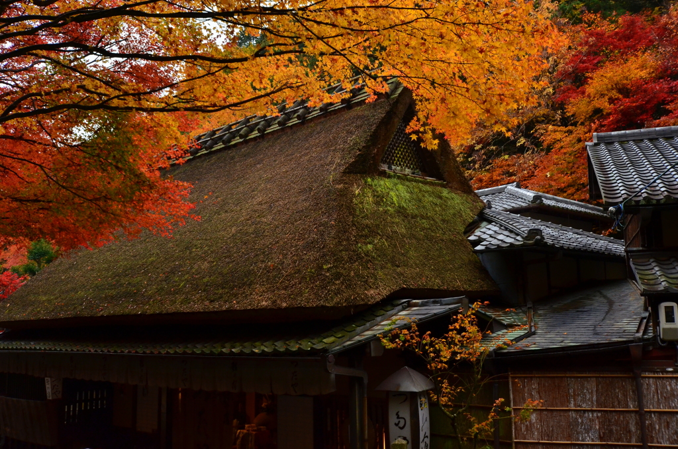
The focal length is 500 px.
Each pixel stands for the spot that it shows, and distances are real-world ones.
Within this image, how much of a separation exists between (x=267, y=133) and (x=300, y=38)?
300 inches

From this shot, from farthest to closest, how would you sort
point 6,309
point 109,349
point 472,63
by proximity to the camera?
point 6,309, point 109,349, point 472,63

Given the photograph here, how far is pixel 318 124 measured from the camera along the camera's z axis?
10352 mm

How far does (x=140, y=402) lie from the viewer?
10.5 meters

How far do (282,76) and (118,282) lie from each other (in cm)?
520

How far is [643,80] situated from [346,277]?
1351 cm

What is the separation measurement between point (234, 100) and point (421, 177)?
4981 millimetres

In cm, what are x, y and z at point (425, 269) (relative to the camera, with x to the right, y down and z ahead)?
(122, 63, 713)

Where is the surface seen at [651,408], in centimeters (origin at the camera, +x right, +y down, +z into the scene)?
(345, 204, 557)

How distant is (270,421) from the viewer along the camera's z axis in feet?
28.7

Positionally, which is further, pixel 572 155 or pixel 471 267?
pixel 572 155

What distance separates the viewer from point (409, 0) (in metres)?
4.79

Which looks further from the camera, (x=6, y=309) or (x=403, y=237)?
(x=6, y=309)

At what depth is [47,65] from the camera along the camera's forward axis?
16.4 feet

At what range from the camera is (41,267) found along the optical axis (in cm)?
1677

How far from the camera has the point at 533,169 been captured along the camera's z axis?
57.0 feet

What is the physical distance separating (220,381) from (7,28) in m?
4.86

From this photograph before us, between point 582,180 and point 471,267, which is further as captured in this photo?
point 582,180

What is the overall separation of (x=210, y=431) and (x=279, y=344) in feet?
14.8

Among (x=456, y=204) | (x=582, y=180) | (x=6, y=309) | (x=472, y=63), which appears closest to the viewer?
(x=472, y=63)

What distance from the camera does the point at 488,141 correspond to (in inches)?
800

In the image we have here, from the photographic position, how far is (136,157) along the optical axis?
6.10 metres

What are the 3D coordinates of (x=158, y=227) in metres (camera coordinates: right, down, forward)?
(-2.94, 0.05, 8.22)
